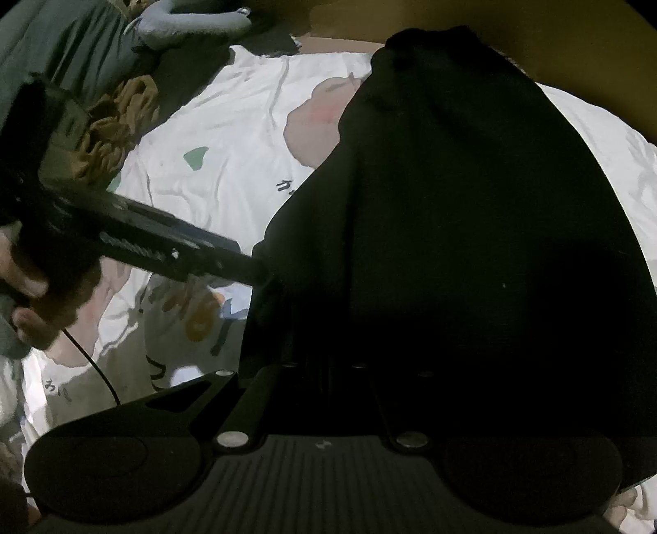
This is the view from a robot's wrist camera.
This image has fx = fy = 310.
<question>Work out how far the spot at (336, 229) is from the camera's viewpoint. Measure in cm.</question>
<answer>Estimated at 21.7 centimetres.</answer>
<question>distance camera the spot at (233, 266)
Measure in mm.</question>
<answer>Roughly 177 millimetres.</answer>
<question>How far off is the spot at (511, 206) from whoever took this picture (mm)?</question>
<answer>Around 200 millimetres.</answer>
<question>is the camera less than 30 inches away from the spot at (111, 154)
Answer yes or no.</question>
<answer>yes</answer>
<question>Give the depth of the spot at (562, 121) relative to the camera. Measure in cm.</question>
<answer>20.3 centimetres or so.</answer>
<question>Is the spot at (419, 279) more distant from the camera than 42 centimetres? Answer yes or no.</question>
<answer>no</answer>
